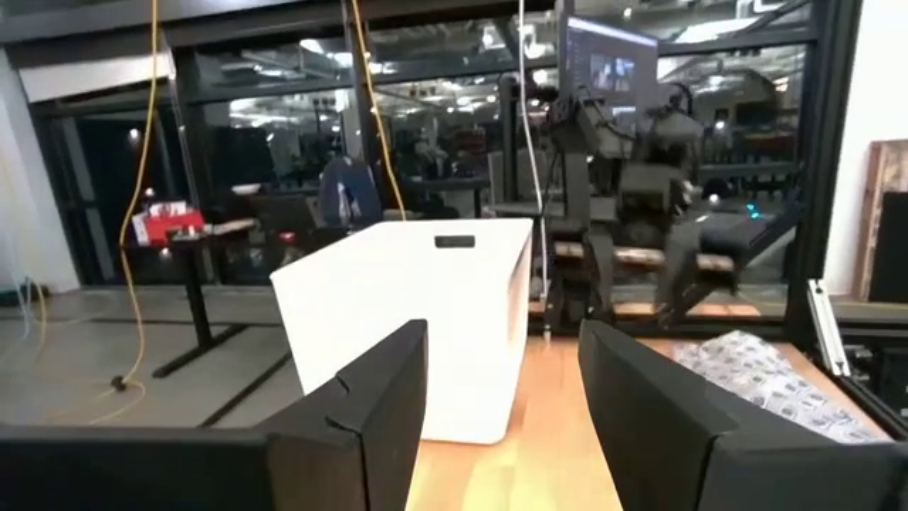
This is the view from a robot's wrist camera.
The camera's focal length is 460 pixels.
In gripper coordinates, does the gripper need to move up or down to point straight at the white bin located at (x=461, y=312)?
Shift down.

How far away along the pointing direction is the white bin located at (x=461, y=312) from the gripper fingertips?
Around 34.8 centimeters to go.

